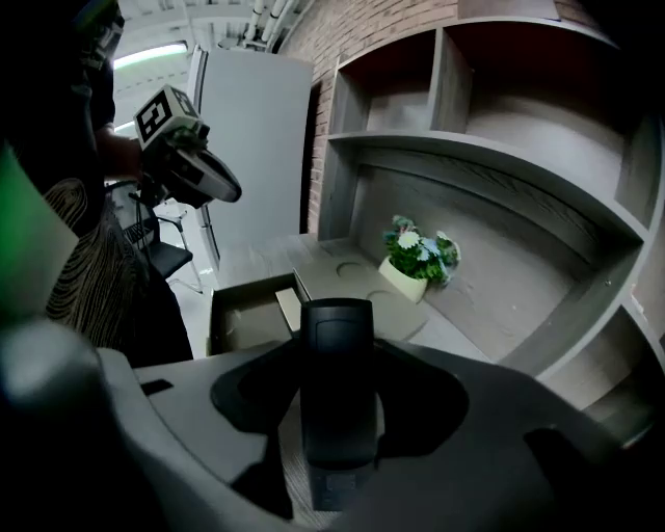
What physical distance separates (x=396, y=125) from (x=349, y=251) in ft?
1.334

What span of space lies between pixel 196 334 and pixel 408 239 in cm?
144.3

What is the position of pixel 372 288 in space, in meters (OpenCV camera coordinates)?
(0.075, 0.051, 0.321)

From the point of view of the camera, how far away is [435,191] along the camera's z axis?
0.974ft

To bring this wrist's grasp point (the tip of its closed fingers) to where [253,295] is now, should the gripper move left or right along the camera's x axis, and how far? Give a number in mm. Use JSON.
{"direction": "left", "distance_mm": 172}

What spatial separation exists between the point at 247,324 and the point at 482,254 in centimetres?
47.2

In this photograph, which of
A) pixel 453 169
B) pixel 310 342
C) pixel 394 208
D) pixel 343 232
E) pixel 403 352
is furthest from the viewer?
pixel 343 232

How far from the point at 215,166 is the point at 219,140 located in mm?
573

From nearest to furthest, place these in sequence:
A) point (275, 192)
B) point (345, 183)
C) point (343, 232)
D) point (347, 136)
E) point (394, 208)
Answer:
point (347, 136)
point (394, 208)
point (345, 183)
point (343, 232)
point (275, 192)

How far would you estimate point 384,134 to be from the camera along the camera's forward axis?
22.8 centimetres

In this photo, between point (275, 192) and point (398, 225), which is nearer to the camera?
point (398, 225)

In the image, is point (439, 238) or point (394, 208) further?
point (394, 208)

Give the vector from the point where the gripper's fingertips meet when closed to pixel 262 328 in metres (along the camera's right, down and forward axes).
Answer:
(-0.128, 0.065, 0.153)

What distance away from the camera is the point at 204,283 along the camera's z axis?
1.275m

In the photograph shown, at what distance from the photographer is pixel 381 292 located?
0.316 m

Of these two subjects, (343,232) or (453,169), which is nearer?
(453,169)

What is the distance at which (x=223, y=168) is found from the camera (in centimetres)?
18.8

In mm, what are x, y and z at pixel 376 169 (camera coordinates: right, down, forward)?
(120, -283, 424)

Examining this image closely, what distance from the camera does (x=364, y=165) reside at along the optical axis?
1.511 ft

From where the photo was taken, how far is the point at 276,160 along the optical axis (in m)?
0.663

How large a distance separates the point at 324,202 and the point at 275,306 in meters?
0.352

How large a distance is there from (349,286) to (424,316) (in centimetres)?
16.0

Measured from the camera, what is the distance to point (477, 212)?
0.769 feet

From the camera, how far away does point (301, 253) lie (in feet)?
1.597

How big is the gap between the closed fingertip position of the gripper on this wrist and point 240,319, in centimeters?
24.4

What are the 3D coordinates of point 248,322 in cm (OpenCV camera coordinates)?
(-16.5, 11.1, 26.4)

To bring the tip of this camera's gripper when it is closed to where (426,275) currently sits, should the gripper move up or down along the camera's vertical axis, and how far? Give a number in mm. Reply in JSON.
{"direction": "up", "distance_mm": 29}
